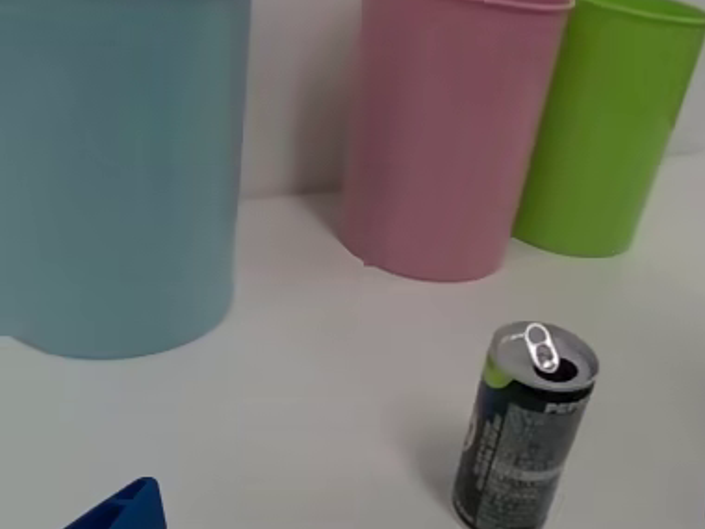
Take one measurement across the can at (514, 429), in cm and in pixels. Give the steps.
Real size ≈ 4.9 cm
Edge pixels: (472, 415), (571, 448)
Size in pixels = √((571 - 472)² + (448 - 415)²) = 104 px
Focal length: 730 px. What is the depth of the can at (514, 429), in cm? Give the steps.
Depth = focal length · real size / size in pixels = 730 · 4.9 / 104 = 34.4 cm
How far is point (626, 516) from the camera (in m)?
0.403
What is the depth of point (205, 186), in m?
0.422
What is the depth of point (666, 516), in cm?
40.8
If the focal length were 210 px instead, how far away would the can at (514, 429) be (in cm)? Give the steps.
Depth = focal length · real size / size in pixels = 210 · 4.9 / 104 = 9.9 cm
